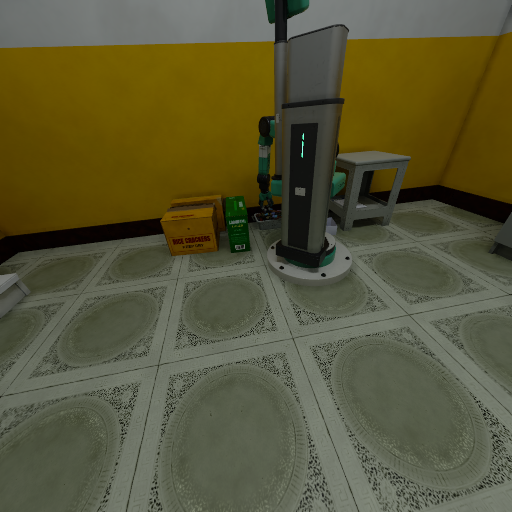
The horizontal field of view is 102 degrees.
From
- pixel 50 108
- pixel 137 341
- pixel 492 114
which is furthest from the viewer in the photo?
pixel 492 114

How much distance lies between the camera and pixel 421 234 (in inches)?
55.46

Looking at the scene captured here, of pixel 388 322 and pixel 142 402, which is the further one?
pixel 388 322

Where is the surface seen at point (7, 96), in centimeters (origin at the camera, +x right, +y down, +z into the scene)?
(-133.7, -85.8, 111.4)

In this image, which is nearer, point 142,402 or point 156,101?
point 142,402

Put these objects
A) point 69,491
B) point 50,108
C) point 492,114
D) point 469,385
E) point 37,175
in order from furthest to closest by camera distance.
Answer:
point 492,114 → point 37,175 → point 50,108 → point 469,385 → point 69,491

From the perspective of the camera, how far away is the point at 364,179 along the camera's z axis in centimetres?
170.5

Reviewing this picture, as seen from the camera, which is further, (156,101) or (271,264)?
(156,101)

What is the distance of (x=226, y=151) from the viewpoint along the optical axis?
1.439 meters

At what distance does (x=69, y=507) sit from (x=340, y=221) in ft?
5.997

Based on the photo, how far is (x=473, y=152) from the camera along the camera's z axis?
5.218 feet

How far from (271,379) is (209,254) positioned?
86.9 centimetres

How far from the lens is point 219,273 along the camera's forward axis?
1175 mm

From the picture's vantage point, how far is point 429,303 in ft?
2.963

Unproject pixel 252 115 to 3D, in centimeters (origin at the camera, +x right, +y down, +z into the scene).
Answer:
(-2.3, -91.9, 135.5)

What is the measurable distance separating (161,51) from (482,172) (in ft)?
7.569

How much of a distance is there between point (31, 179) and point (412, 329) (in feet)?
7.367

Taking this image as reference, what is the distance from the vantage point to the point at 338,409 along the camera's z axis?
597mm

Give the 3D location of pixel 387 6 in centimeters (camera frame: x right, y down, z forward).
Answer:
(75.8, -143.8, 119.4)

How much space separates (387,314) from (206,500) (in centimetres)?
83.2

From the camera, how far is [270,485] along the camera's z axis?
48.0 centimetres

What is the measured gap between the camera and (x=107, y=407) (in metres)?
0.637

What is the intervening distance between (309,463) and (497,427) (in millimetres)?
506
